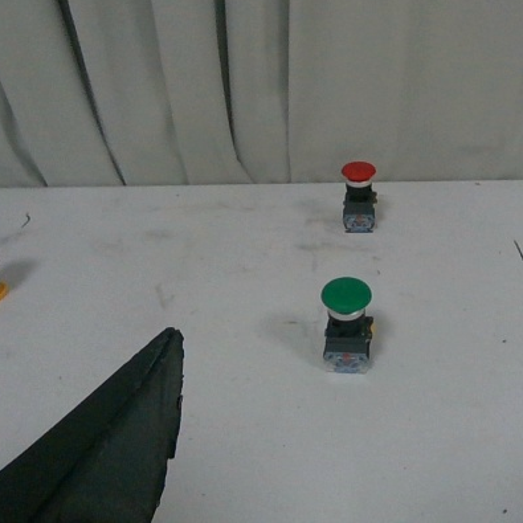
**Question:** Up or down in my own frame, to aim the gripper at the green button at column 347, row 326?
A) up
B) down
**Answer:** B) down

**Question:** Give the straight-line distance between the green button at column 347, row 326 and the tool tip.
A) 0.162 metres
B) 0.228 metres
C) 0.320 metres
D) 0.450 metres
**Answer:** C) 0.320 metres

